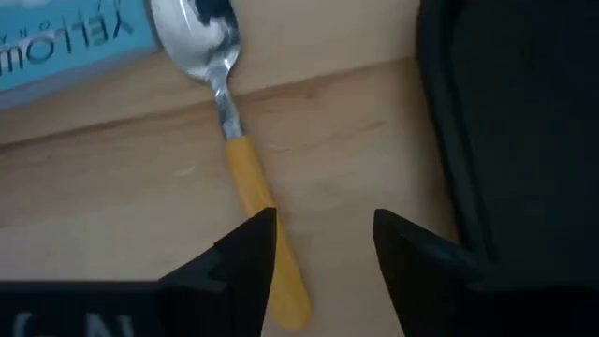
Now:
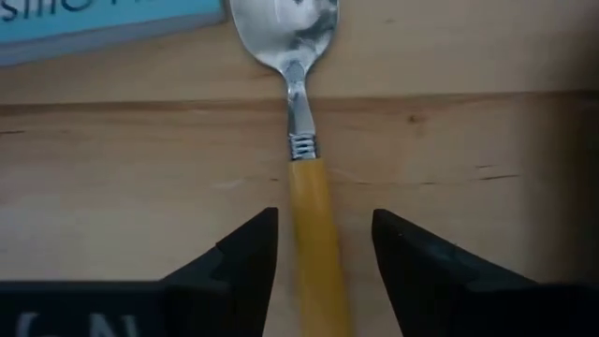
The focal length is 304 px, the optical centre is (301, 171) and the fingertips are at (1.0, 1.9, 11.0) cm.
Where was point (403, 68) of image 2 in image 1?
[296, 61]
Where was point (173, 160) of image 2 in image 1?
[138, 162]
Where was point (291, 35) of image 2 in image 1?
[208, 52]
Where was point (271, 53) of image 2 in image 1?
[197, 68]
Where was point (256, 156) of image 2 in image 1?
[201, 147]
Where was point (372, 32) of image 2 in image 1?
[269, 39]
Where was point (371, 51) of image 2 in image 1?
[271, 53]
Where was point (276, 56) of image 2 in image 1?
[201, 70]
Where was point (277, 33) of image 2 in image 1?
[198, 52]
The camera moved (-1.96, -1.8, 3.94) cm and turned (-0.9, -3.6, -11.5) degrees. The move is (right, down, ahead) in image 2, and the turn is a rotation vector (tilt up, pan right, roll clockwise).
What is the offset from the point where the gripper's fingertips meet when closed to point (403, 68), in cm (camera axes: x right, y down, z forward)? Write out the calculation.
Same point in image 1: (296, 61)
Lens distortion: small
Corrected for the turn = (296, 61) rotated by (0.9, 3.6, 11.5) degrees = (338, 58)
Parallax in x = 338 − 403 = -65 px
Pixels from centre = 338 − 301 = 37 px
Depth = (focal length × move right − pixels from centre × move ahead) / parallax = (304 × (-1.96) − 37 × 3.94) / (-65) = (-595.84 − 145.78) / (-65) = -741.62 / (-65) = 11.4 cm
Right of the camera = (x − centre x) × depth / focal length = (403 − 301) × 11.4 / 304 = 3.8 cm
Down from the camera = (y − centre y) × depth / focal length = (68 − 171) × 11.4 / 304 = -3.9 cm
Offset = (right, down, depth) − fingertips = (3.8, -3.9, 11.4) − (1.0, 1.9, 11.0) = (2.8, -5.8, 0.4) cm
Between the fingers? no
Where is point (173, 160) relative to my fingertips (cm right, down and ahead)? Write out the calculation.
Same point in image 1: (138, 162)
Lens distortion: small
Corrected for the turn = (138, 162) rotated by (0.9, 3.6, 11.5) degrees = (167, 128)
Parallax in y = 128 − 160 = -32 px
Pixels from centre = 128 − 171 = -43 px
Depth = (focal length × move down − pixels from centre × move ahead) / parallax = (304 × (-1.8) − (-43) × 3.94) / (-32) = (-547.2 − (-169.42)) / (-32) = -377.78 / (-32) = 11.8 cm
Right of the camera = (x − centre x) × depth / focal length = (173 − 301) × 11.8 / 304 = -5.0 cm
Down from the camera = (y − centre y) × depth / focal length = (160 − 171) × 11.8 / 304 = -0.4 cm
Offset = (right, down, depth) − fingertips = (-5.0, -0.4, 11.8) − (1.0, 1.9, 11.0) = (-6.0, -2.3, 0.8) cm
Between the fingers? no
